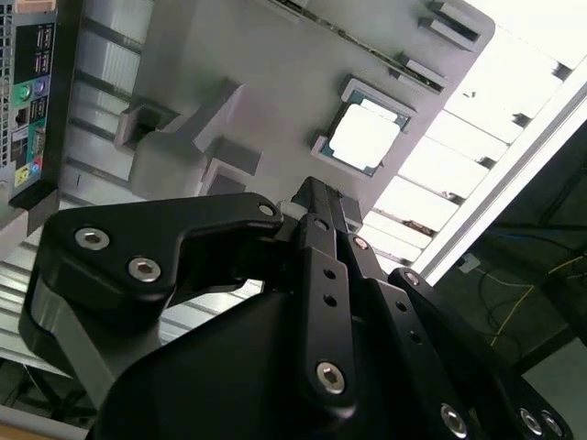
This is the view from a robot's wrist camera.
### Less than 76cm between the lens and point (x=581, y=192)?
Nope.

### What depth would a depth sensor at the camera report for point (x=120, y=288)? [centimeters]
Point (x=120, y=288) appears at a camera distance of 6.5cm.

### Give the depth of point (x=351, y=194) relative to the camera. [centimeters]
Point (x=351, y=194) sits 31.7cm from the camera.

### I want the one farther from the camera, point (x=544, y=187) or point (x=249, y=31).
Of point (x=544, y=187) and point (x=249, y=31), the one sitting further away is point (x=544, y=187).

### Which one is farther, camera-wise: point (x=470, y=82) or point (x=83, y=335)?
Of the pair point (x=470, y=82) and point (x=83, y=335), the one farther out is point (x=470, y=82).

